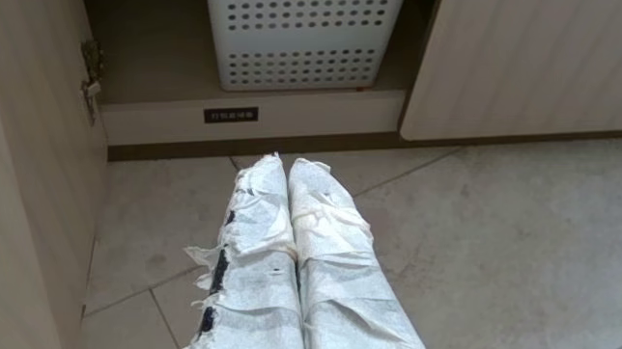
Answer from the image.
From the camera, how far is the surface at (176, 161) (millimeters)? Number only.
906

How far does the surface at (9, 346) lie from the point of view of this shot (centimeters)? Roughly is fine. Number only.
46

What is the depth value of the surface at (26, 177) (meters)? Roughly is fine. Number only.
0.51

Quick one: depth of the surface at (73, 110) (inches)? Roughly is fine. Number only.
27

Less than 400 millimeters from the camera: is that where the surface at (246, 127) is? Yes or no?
no

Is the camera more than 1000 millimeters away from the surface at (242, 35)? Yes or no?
no

